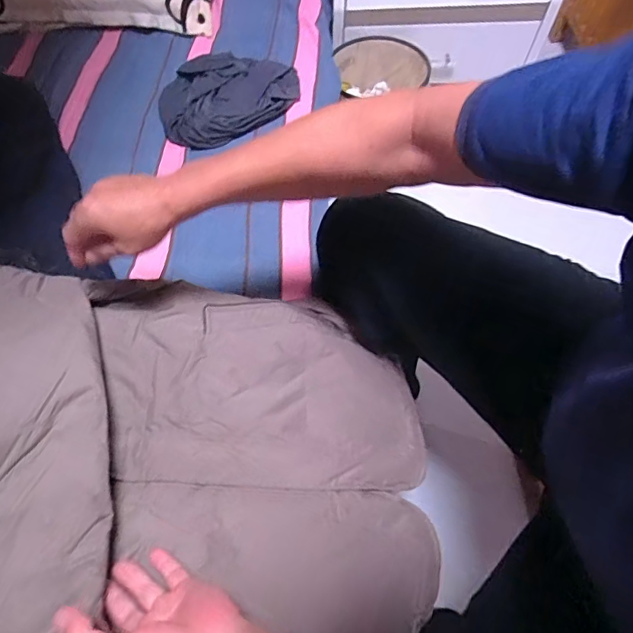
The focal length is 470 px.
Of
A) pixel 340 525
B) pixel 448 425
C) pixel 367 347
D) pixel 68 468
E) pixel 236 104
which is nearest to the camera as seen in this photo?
pixel 68 468

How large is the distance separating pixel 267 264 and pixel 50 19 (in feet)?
2.74

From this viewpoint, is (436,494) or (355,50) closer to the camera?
(436,494)

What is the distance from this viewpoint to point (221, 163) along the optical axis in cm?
42.3

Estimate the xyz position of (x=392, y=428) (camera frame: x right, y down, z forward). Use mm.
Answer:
(95, 141, 638)

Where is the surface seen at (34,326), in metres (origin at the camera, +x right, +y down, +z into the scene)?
(-0.309, 0.010, 0.497)

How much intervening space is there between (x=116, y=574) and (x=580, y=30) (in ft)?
5.55

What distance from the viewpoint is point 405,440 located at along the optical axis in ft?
2.10

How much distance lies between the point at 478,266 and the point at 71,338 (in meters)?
0.48

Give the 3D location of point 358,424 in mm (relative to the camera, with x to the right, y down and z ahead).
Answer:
(50, 132, 612)

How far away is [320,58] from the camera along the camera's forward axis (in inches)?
38.43

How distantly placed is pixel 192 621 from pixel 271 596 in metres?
0.12

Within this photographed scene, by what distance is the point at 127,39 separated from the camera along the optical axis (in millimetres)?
987

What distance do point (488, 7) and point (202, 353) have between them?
1031 millimetres

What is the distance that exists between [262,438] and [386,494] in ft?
0.51

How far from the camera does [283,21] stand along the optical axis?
95.0cm

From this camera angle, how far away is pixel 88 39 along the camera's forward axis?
0.99 metres

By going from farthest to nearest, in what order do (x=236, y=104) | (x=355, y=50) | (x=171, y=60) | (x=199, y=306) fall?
1. (x=355, y=50)
2. (x=171, y=60)
3. (x=236, y=104)
4. (x=199, y=306)

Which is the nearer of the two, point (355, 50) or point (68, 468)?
point (68, 468)

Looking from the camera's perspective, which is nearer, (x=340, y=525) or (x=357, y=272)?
(x=340, y=525)

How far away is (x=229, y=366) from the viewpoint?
58.1 centimetres

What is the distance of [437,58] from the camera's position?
1152mm

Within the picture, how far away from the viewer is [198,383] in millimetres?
570
